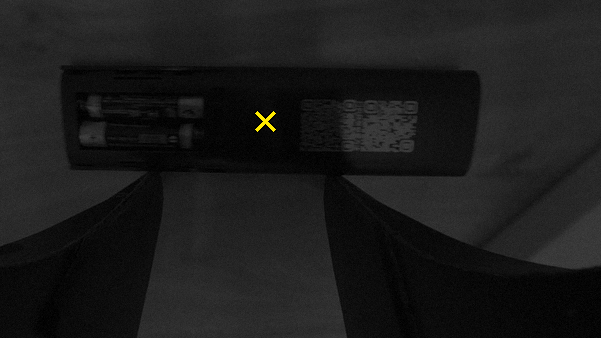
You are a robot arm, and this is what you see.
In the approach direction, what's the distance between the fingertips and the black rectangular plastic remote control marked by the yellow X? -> About 7 mm.
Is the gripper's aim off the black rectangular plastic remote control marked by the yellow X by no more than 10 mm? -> no
